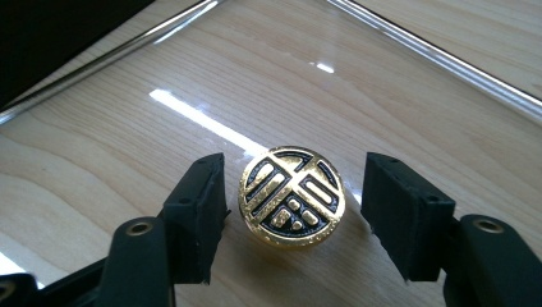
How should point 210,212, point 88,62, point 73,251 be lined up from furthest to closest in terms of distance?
point 88,62 → point 73,251 → point 210,212

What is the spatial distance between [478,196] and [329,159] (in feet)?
0.216

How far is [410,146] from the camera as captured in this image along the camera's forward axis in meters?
0.130

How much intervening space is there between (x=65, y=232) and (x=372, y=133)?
0.135 m

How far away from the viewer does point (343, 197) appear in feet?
0.296

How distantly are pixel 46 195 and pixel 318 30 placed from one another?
0.526 ft

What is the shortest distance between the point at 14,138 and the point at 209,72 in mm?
92

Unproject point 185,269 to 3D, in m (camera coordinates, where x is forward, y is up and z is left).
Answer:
(0.066, -0.028, 0.020)

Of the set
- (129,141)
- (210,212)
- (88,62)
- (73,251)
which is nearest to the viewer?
(210,212)

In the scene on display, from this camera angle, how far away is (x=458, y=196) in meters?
0.118

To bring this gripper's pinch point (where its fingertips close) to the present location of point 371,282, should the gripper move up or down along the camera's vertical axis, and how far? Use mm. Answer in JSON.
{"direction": "down", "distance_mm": 40}

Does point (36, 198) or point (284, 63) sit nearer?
point (36, 198)

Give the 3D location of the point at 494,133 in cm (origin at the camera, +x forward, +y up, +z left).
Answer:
(13.5, 1.0, -10.9)

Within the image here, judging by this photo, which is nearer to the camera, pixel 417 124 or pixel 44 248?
pixel 44 248

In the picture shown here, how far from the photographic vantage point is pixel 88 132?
4.97 inches

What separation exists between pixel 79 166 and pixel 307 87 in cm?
11.1

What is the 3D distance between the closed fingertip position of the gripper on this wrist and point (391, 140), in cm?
5.3

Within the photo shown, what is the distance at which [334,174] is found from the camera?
0.094 meters

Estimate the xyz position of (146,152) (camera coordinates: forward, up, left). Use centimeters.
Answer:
(12.2, 0.0, 5.5)

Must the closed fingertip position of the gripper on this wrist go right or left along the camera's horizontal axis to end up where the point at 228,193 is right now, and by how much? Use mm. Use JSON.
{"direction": "left", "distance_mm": 24}

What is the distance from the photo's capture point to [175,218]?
0.210 feet

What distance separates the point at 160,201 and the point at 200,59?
8.1cm

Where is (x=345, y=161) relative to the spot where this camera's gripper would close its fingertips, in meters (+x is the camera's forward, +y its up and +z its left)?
(0.012, 0.003, -0.025)

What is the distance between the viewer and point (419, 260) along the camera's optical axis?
70 mm

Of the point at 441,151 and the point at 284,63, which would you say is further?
the point at 284,63

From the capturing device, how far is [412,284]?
0.331 ft

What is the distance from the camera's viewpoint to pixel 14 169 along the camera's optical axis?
0.116 meters
